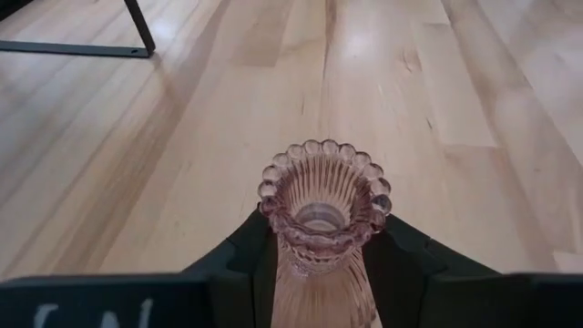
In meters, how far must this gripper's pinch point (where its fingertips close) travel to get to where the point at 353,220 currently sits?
0.03

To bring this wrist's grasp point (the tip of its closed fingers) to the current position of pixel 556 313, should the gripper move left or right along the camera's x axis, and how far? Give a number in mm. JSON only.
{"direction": "right", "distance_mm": 22}

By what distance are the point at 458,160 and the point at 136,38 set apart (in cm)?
33.5

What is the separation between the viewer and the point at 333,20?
0.34 m

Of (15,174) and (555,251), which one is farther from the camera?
(15,174)

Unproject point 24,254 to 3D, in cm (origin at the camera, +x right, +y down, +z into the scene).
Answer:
(-15.4, 5.0, 16.7)

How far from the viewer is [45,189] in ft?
0.64

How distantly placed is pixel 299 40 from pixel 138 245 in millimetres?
246

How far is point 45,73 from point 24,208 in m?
0.16

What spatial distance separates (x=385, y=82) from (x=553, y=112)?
13.5 centimetres

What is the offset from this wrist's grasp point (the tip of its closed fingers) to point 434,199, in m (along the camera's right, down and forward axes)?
(0.079, 0.001, 0.078)

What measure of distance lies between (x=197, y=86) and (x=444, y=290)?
0.26m

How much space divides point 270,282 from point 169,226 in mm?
117

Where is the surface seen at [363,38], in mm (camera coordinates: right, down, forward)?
(73, -136, 311)

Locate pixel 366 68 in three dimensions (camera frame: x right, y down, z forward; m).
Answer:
(0.068, -0.092, 0.277)

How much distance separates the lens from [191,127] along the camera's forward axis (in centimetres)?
23.0

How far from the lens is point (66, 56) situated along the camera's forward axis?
0.29 meters

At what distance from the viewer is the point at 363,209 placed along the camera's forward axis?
0.09 meters

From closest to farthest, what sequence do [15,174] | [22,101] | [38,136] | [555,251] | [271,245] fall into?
[271,245]
[555,251]
[15,174]
[38,136]
[22,101]

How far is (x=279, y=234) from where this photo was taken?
0.08 meters

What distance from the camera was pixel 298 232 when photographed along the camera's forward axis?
0.08 meters

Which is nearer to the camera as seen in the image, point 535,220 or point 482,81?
point 535,220

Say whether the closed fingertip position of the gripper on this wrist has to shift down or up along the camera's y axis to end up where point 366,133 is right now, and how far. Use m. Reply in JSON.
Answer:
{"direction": "up", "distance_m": 0.044}

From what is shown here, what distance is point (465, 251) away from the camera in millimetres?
166

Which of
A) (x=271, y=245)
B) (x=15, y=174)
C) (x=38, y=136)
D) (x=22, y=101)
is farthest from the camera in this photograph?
(x=22, y=101)

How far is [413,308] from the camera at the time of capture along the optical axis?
6.6 cm
